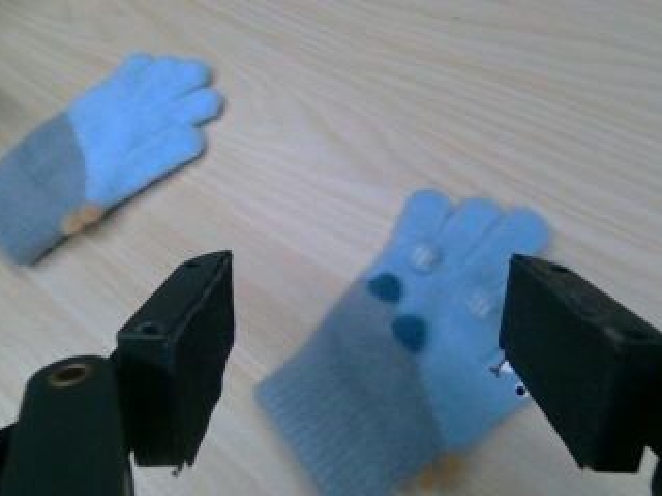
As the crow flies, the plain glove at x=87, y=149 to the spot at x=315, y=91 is 12.0 cm.
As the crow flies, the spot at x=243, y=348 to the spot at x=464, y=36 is 19.8 cm.
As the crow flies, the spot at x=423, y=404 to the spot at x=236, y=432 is 7.1 cm.
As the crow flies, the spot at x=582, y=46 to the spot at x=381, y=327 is 18.3 cm.
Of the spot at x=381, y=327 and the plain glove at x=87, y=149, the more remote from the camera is the plain glove at x=87, y=149.
